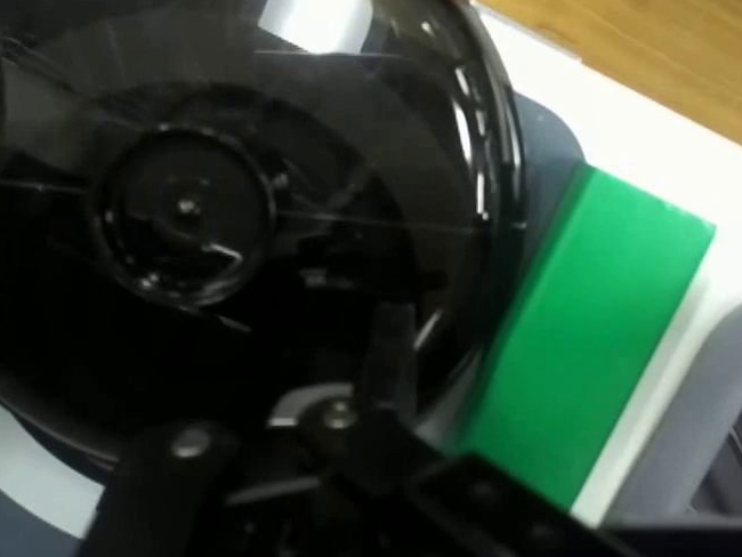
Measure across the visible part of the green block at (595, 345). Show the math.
True span ≈ 3.0 cm
Endpoints: (513, 305), (644, 369)
Apparent span = √((644 - 513)² + (369 - 305)²) = 146 px
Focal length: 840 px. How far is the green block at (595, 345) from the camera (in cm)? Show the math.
Depth = focal length · true span / apparent span = 840 · 3.0 / 146 = 17.3 cm
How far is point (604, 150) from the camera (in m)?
0.174
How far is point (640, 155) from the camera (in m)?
0.175
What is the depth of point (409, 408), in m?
0.130
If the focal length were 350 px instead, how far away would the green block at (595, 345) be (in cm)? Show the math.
Depth = focal length · true span / apparent span = 350 · 3.0 / 146 = 7.2 cm
